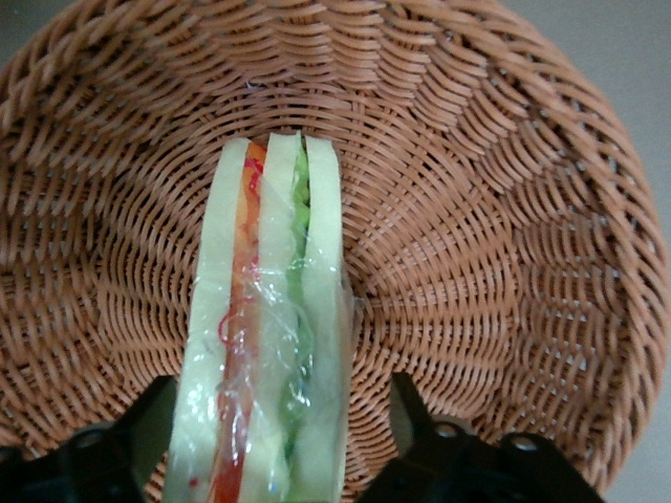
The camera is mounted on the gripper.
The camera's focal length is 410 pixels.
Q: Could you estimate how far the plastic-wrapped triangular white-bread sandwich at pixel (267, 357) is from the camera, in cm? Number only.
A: 11.9
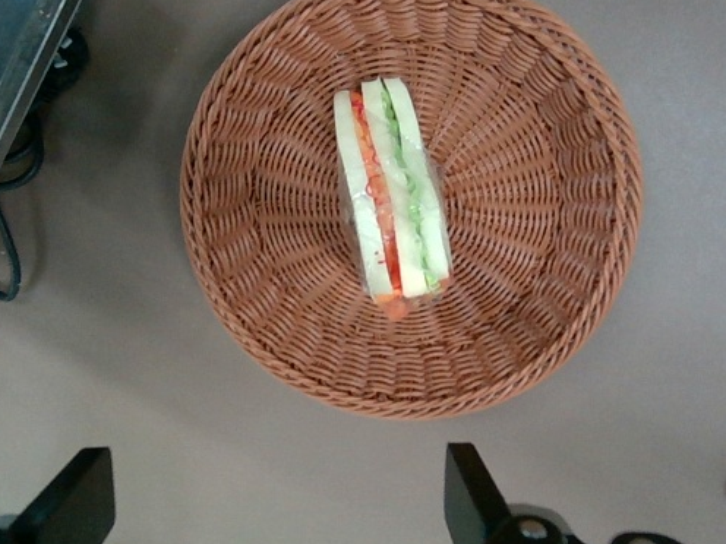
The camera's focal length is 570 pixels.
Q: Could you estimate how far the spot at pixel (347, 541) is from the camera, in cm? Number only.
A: 52.2
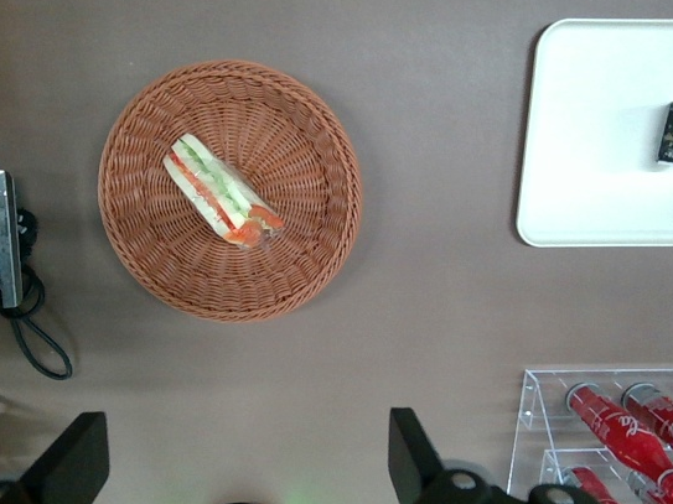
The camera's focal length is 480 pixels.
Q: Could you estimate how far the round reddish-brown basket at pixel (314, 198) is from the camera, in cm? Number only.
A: 57.8
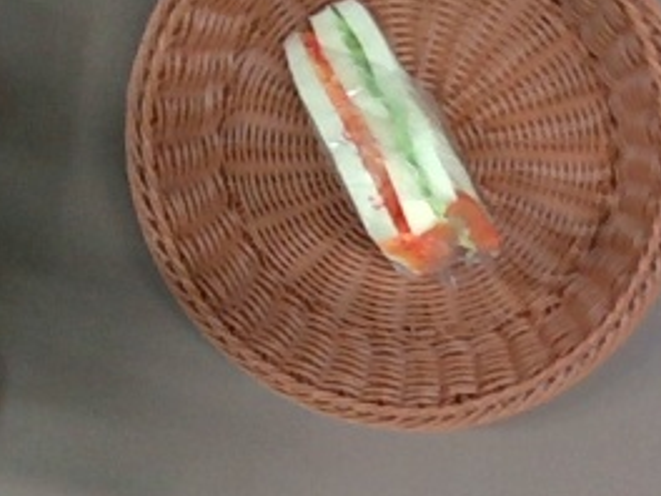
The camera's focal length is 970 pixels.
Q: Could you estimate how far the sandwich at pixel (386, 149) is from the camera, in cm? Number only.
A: 45.8
